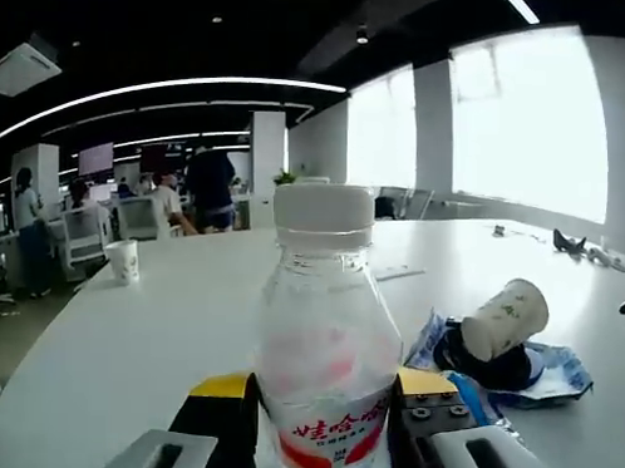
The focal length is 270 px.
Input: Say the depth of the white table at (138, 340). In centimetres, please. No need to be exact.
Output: 26
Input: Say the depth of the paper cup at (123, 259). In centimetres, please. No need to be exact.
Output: 43
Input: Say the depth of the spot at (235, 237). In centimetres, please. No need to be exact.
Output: 84
